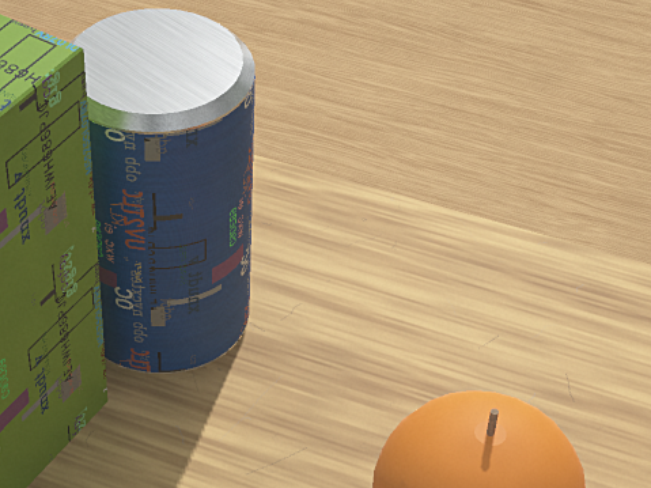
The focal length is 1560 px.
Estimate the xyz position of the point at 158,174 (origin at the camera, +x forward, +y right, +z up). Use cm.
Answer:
(50.3, -5.4, 2.2)

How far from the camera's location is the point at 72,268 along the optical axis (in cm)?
50.0

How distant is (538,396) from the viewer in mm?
576

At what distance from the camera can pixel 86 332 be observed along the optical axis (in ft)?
1.726

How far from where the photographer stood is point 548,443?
0.484m

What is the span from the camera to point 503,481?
47.1 cm

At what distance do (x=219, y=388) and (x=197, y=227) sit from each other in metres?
0.075

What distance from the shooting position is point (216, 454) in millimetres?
548

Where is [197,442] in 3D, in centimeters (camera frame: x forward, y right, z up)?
(55.2, -4.5, -7.0)

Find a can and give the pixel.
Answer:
(170,185)

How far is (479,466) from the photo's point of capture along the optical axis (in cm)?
47.3

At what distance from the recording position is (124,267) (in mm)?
533
